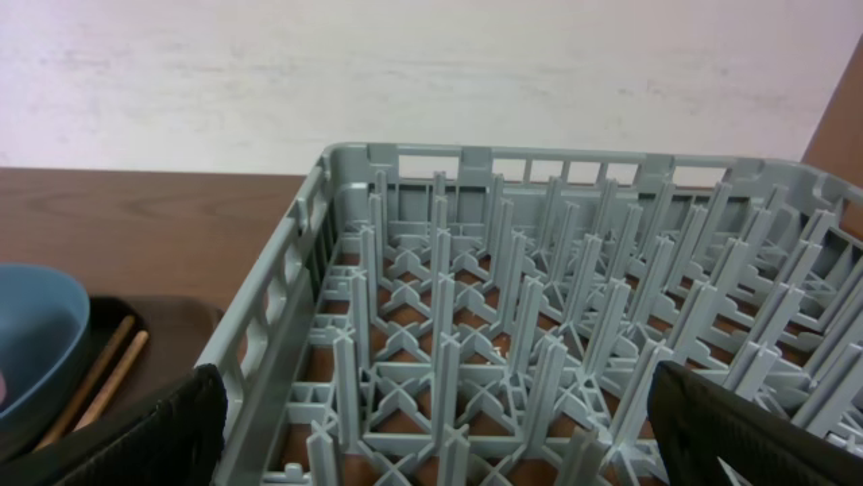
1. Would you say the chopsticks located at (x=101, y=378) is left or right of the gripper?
My answer: left.
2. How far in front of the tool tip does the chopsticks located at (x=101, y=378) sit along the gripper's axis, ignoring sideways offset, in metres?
Around 0.158 m forward.
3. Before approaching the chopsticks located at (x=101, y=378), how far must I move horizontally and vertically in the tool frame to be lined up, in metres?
Move the gripper 0.224 m left and 0.138 m down.
